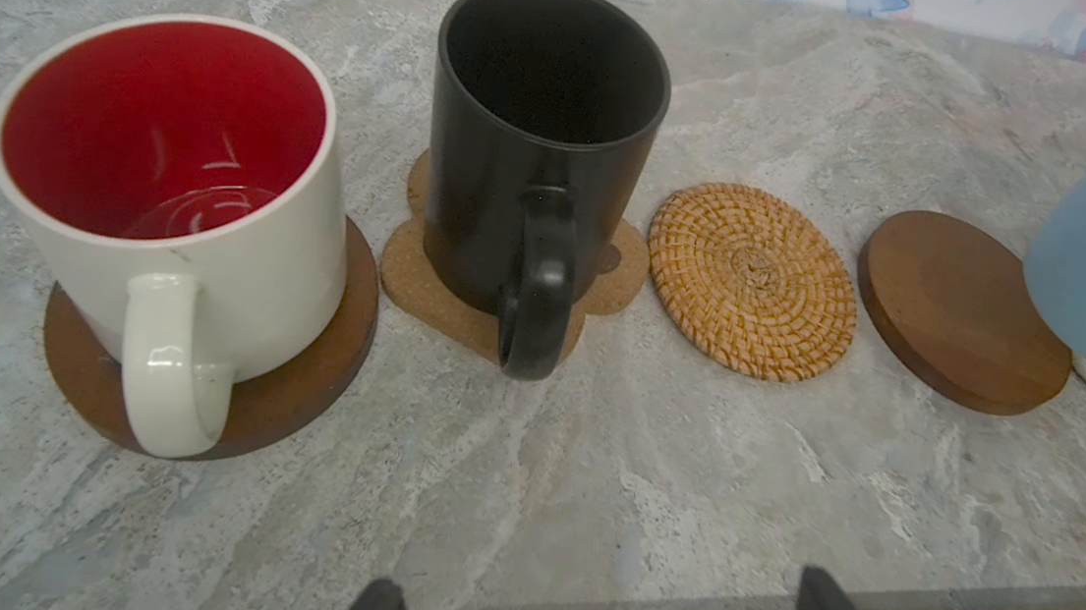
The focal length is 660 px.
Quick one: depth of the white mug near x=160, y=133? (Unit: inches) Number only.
9
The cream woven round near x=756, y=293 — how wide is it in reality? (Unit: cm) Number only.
11
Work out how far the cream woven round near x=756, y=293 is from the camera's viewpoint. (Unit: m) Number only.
0.31
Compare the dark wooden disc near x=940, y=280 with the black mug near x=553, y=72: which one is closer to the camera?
black mug
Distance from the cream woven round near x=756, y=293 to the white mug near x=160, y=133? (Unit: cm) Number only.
25
